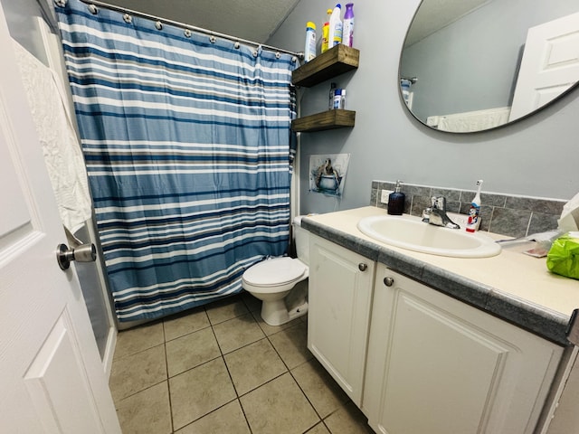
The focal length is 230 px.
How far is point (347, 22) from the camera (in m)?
1.283
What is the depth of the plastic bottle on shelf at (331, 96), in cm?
147.5
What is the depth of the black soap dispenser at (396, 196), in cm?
117.4
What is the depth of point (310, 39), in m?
1.494
